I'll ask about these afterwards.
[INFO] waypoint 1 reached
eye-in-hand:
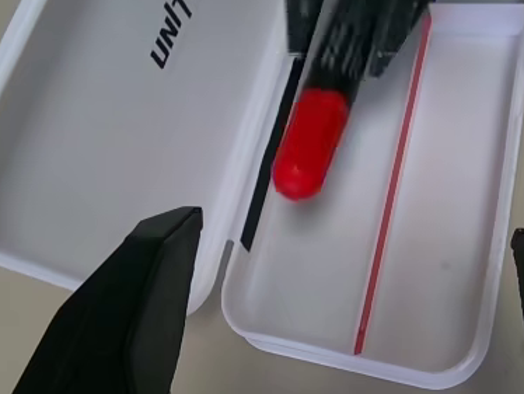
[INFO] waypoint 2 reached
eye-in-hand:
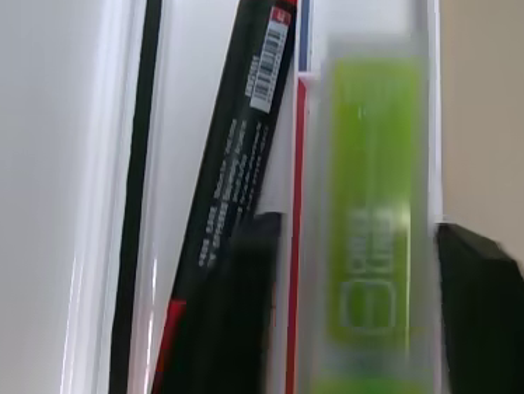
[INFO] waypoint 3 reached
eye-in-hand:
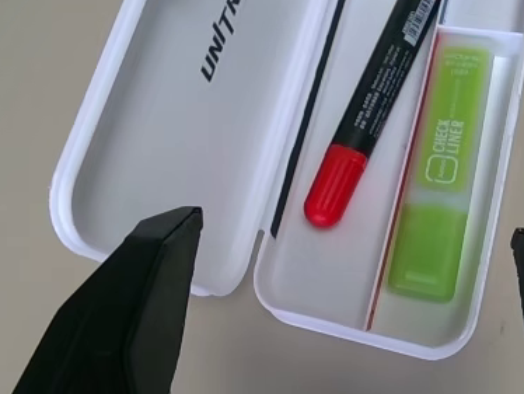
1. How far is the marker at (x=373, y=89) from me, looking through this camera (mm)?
231mm or so.
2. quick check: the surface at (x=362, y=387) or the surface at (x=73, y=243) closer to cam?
The nearer one is the surface at (x=73, y=243).
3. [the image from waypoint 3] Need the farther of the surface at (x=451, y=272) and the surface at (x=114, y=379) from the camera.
Looks like the surface at (x=451, y=272).
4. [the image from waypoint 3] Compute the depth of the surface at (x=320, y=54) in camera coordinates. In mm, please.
Somewhere near 249mm.
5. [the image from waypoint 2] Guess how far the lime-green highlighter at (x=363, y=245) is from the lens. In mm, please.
140mm or so.
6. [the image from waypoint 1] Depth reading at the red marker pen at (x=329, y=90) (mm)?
It's 183mm away.
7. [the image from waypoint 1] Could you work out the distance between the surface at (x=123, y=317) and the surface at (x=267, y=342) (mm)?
Straight line: 104mm.
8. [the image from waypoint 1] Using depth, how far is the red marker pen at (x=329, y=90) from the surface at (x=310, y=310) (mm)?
Approximately 74mm.
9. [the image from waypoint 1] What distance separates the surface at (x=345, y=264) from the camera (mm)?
Depth: 187mm.
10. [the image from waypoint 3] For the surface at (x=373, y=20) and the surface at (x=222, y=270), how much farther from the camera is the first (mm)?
The gap is 39mm.
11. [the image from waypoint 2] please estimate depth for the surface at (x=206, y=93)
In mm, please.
Roughly 170mm from the viewpoint.
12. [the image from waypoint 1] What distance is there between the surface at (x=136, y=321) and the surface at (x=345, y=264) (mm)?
Looks like 112mm.
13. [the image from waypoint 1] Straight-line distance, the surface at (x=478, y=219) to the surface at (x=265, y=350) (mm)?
Roughly 84mm in a straight line.
